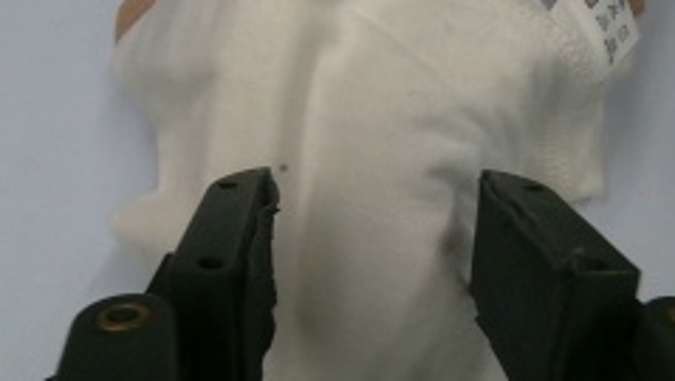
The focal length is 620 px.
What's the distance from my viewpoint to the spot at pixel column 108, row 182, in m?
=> Around 0.168 metres.
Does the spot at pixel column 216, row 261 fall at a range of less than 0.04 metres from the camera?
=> No
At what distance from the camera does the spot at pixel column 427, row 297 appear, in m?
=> I'd estimate 0.097 metres.
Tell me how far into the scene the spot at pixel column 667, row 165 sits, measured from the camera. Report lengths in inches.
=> Roughly 6.3 inches.
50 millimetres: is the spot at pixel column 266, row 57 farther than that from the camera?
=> Yes
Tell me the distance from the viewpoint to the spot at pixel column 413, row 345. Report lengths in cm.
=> The camera is 9.8 centimetres from the spot at pixel column 413, row 345.
